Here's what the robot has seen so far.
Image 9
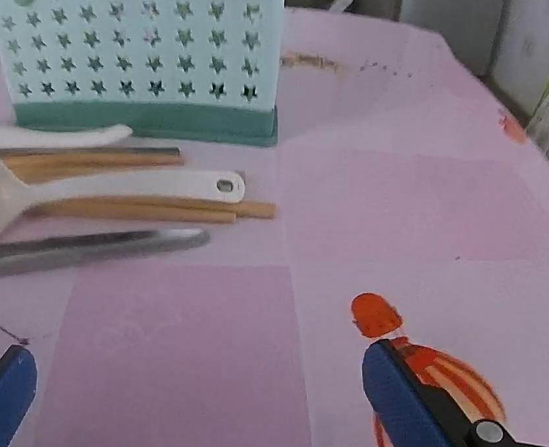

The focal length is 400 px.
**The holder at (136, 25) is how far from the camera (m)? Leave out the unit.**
0.200

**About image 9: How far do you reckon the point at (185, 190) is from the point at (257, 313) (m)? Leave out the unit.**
0.080

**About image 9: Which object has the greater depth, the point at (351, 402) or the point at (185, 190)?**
point at (185, 190)

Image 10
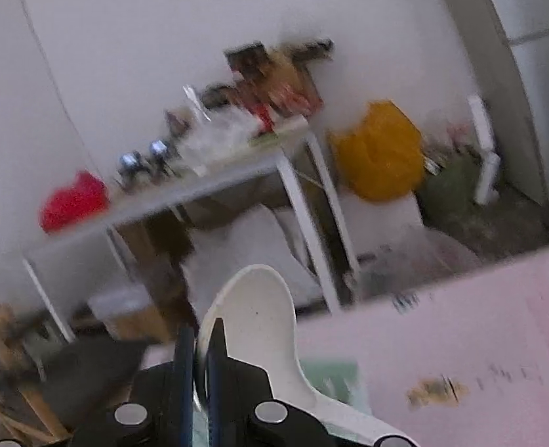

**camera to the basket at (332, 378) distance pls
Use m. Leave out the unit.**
0.292

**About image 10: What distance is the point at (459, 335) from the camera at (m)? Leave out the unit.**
0.463

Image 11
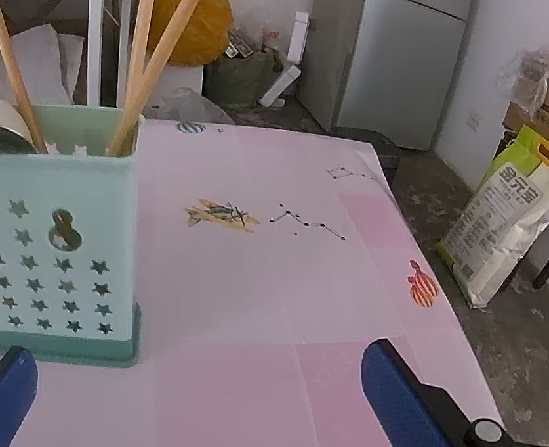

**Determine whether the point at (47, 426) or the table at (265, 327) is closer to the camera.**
point at (47, 426)

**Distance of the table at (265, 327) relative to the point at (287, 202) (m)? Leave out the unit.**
0.175

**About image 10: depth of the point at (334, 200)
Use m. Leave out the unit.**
1.588

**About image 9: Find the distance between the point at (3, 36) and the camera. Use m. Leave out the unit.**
0.196

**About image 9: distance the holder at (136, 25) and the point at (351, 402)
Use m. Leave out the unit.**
0.217

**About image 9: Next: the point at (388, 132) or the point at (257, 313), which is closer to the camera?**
point at (257, 313)

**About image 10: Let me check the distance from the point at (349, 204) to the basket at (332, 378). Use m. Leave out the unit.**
1.618

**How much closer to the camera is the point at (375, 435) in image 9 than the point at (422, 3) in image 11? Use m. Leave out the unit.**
1.430

